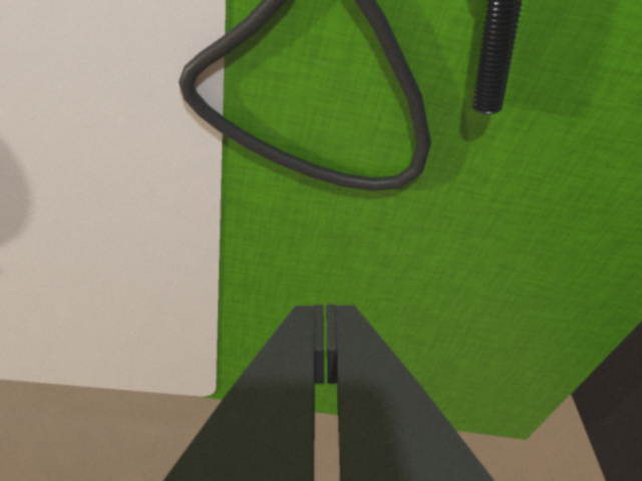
The segment joining the bolt seen at (496, 55) and the spot at (564, 443) has a length of 87.7 in.
The distance from the camera to the spot at (398, 224) is 10.2 in.
Of the spot at (303, 211) and the bolt seen at (496, 55), the camera is closer to the bolt seen at (496, 55).
Relative to the camera, the spot at (353, 258) sits at a depth of 10.8 in.
